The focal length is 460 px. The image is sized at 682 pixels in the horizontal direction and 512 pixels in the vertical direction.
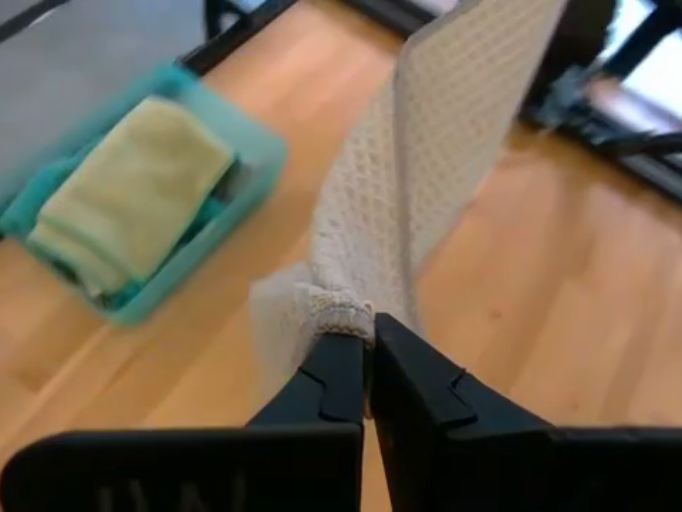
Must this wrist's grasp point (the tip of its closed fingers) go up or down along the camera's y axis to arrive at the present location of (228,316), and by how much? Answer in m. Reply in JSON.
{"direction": "down", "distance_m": 0.042}

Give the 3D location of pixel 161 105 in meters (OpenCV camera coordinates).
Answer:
(-0.180, -0.149, 0.451)

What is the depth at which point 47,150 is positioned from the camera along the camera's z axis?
1.436ft

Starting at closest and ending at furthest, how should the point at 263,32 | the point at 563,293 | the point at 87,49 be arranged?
the point at 563,293, the point at 263,32, the point at 87,49

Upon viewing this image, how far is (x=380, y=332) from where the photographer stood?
0.094 m

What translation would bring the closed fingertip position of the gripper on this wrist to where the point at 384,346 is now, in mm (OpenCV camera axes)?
(3, -3, -22)

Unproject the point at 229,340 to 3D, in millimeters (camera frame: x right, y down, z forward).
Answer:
(-112, 85, 456)

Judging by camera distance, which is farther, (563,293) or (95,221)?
(563,293)

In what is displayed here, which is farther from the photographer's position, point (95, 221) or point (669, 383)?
point (669, 383)

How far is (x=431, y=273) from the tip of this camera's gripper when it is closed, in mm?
436

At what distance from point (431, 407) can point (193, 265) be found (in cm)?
43.9

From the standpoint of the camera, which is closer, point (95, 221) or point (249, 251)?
point (95, 221)

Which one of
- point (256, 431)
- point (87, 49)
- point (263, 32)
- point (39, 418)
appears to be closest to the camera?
point (256, 431)

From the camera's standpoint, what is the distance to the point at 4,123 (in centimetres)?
139.4

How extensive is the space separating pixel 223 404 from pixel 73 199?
229 millimetres

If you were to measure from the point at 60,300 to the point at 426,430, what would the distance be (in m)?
0.474

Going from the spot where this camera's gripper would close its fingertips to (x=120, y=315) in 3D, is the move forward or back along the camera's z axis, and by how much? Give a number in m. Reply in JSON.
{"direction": "forward", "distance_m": 0.300}

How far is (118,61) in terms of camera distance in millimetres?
1614

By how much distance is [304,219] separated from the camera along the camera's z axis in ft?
1.752

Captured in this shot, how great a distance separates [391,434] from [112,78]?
1818mm

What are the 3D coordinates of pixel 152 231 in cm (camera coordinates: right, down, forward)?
(-17.7, -2.3, 42.4)

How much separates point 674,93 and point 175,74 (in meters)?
0.771

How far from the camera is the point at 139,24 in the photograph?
1715 millimetres

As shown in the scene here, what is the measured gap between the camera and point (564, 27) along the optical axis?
573 millimetres

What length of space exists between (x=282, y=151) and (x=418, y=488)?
471 mm

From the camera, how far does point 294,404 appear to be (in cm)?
6.4

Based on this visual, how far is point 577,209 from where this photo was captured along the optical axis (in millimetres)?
621
